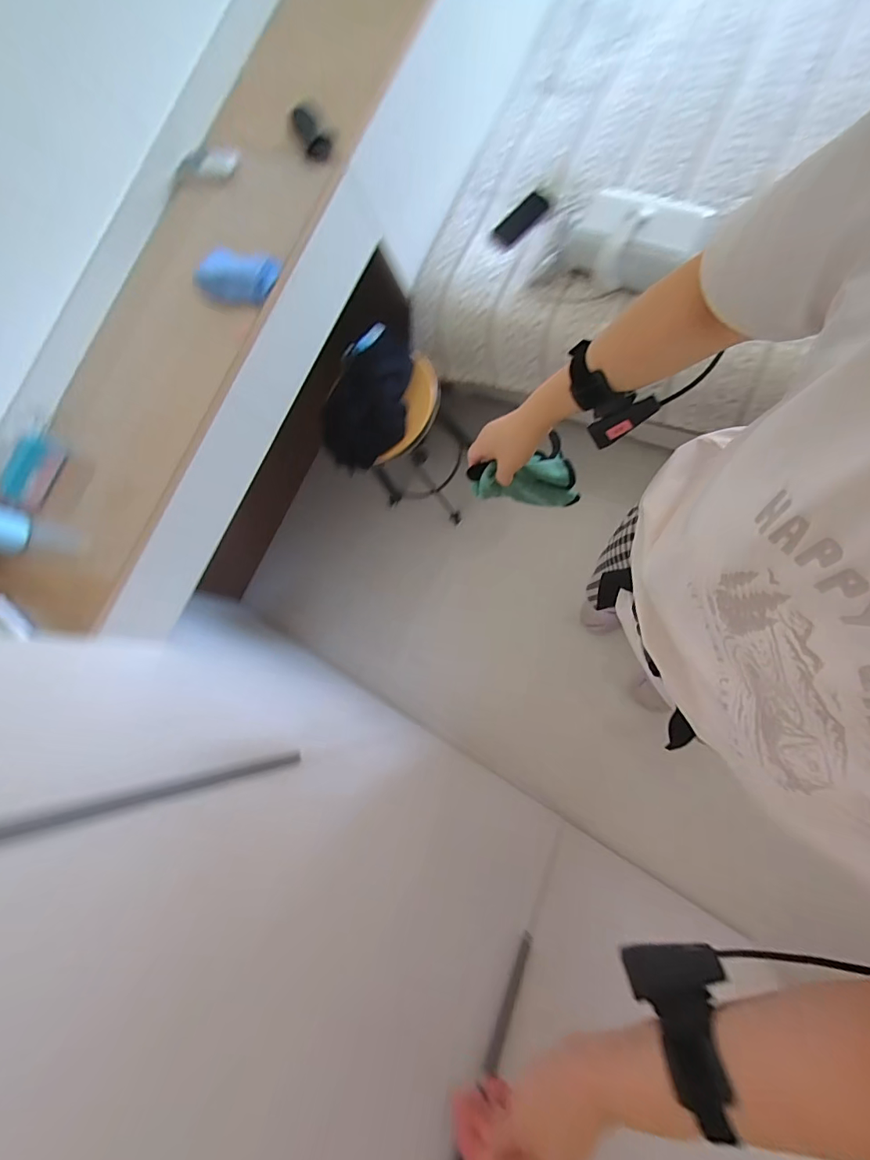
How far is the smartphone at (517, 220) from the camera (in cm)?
109.3
